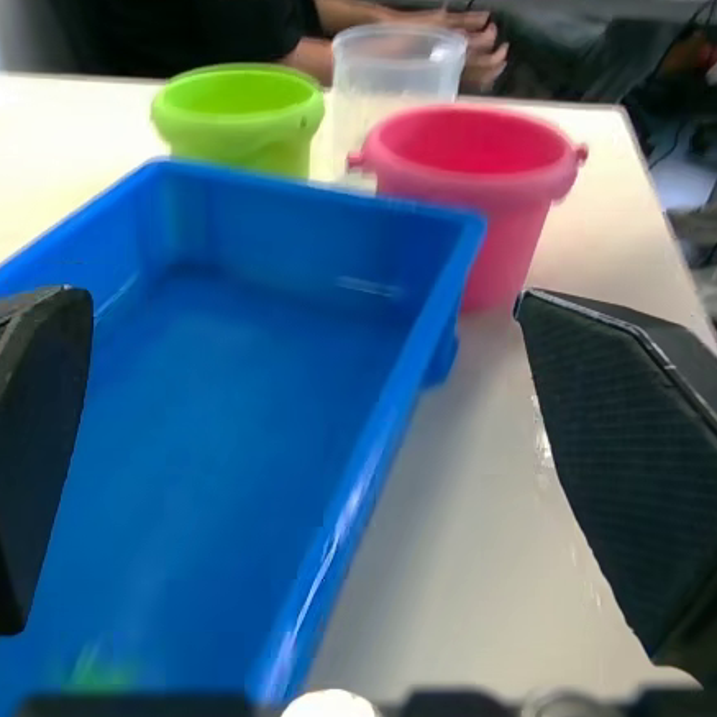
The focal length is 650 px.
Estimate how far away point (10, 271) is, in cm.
27.6
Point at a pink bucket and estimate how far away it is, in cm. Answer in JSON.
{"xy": [429, 145], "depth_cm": 38.6}
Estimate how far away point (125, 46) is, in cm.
87.5
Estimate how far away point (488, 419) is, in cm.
29.5
